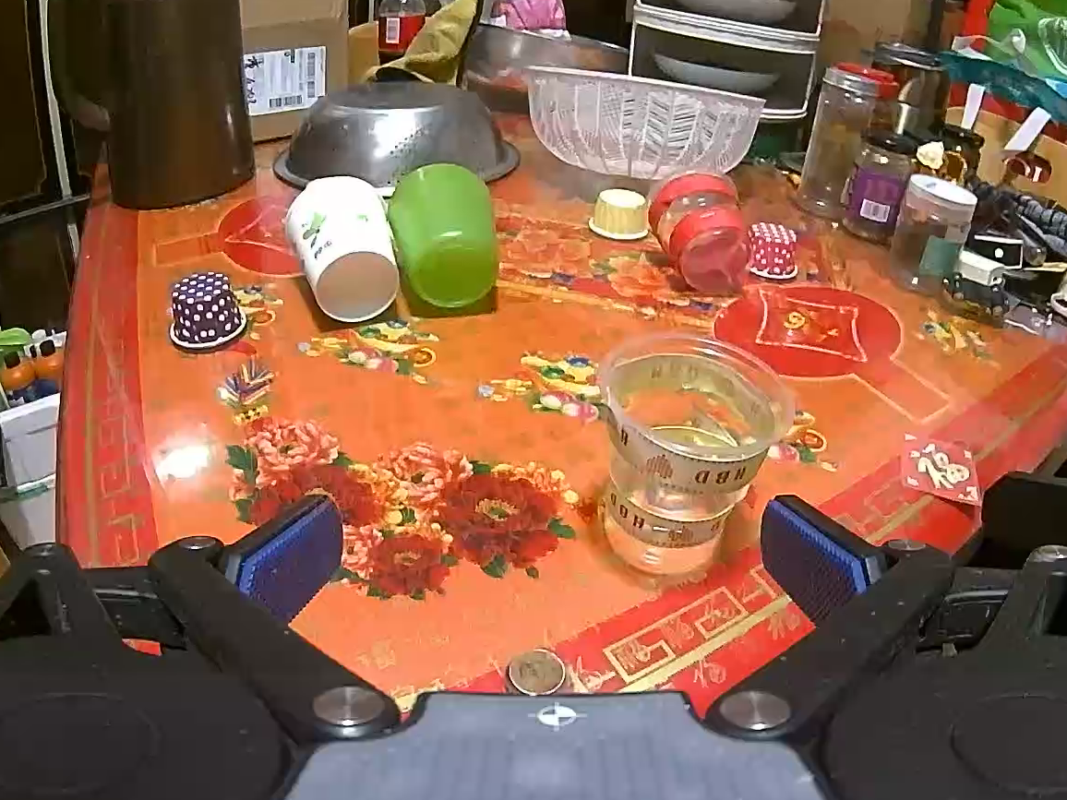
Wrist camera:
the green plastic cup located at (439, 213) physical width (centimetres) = 6
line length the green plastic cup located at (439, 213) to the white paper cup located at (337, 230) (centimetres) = 6
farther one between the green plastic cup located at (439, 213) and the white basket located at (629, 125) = white basket
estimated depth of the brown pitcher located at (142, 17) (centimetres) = 48
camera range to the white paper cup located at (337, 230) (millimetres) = 394
